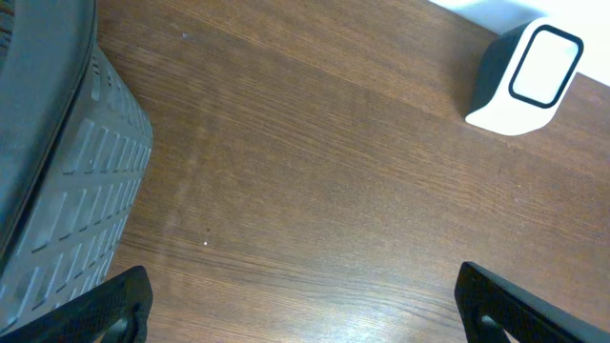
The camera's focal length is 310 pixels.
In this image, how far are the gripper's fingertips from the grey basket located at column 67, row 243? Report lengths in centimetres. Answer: 15.1 centimetres.
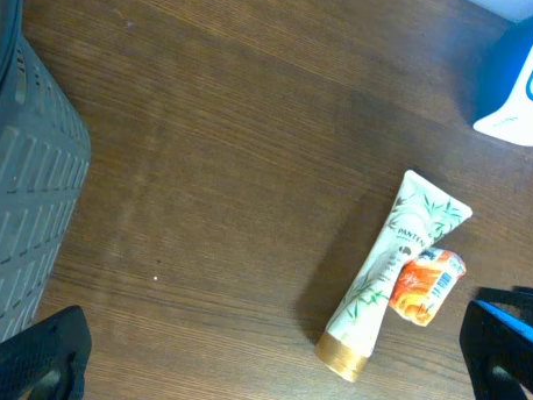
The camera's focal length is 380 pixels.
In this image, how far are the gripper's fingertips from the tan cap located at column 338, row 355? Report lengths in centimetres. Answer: 29.0 centimetres.
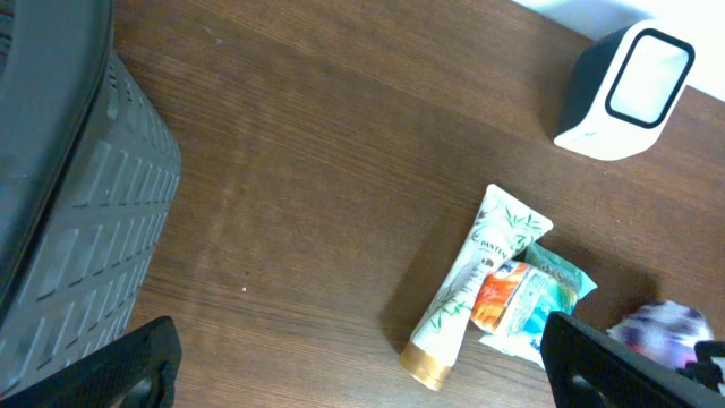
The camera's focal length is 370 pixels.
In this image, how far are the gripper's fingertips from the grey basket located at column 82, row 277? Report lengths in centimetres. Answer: 14.7 centimetres.
